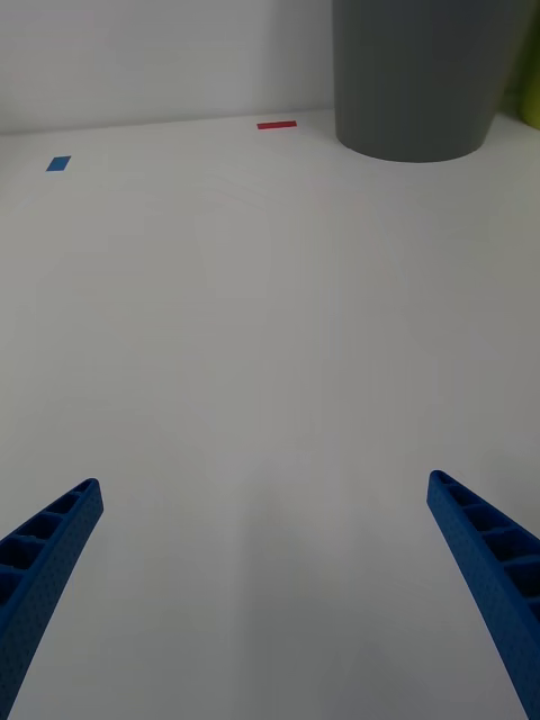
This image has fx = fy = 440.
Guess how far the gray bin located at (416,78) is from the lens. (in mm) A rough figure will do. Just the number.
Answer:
376
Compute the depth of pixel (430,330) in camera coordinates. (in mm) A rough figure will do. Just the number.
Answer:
262
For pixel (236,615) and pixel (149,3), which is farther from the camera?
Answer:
pixel (149,3)
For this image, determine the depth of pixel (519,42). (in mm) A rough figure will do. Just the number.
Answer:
374
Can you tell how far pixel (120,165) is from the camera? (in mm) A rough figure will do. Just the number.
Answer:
458
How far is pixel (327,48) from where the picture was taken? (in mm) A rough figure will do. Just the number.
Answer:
495
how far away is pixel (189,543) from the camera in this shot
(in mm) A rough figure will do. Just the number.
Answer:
182
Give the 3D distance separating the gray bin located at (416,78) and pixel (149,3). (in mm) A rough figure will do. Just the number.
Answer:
295
